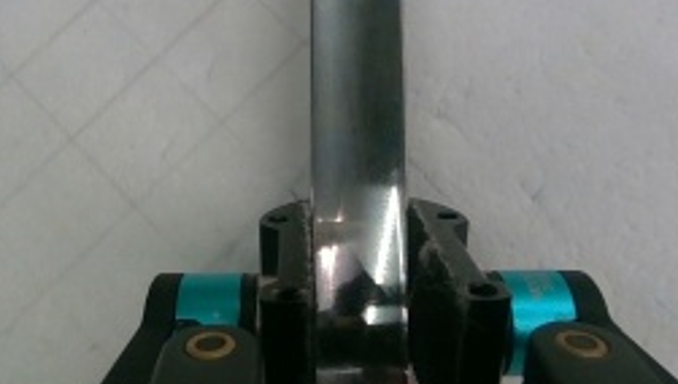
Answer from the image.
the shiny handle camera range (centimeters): 9
